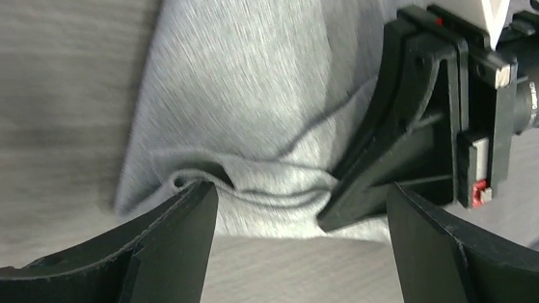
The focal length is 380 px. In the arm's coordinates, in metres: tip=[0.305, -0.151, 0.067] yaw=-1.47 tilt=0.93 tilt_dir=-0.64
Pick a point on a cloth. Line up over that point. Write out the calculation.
Cloth: pixel (262, 68)
Spot straight below the gripper: (234, 165)
Gap right in the picture ≈ 0.023 m
Gap up in the picture ≈ 0.045 m
Picture right, in the arm's axes = (cos(yaw), sin(yaw)) = (cos(-1.47), sin(-1.47)) = (0.101, -0.995)
Picture up, in the arm's axes = (-sin(yaw), cos(yaw)) = (0.995, 0.101)
Move = gap right · picture right + gap up · picture up = 0.023 · (0.101, -0.995) + 0.045 · (0.995, 0.101) = (0.047, -0.018) m
Target = tip + move = (0.305, -0.151) + (0.047, -0.018) = (0.352, -0.169) m
Length of the move = √(0.047² + (-0.018)²) = 0.050 m
Lined up before the move (within 0.02 m)? 0.050 ≥ 0.02, so no
